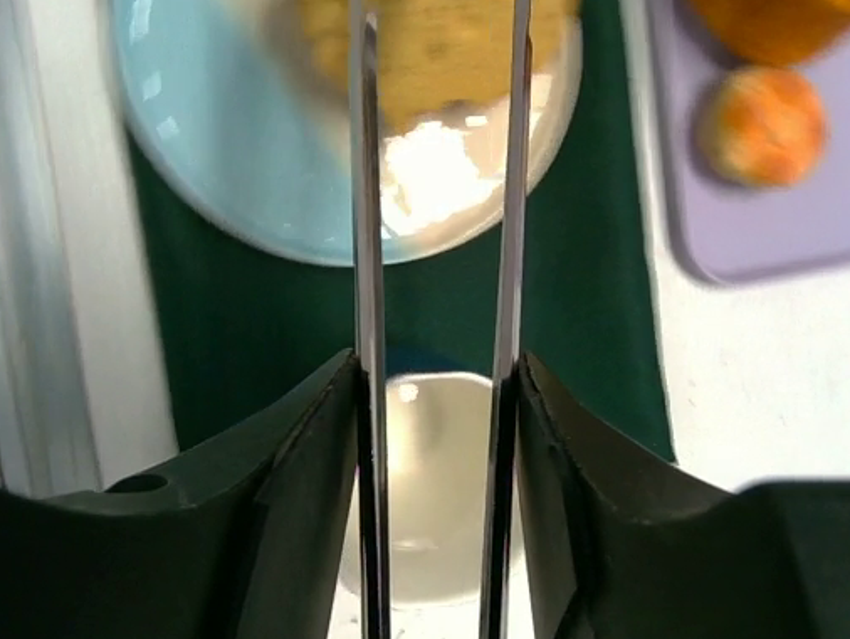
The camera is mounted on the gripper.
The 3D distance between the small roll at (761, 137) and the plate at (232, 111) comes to 10.3 inches.
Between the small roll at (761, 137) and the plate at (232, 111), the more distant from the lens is the small roll.
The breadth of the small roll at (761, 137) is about 2.7 inches.
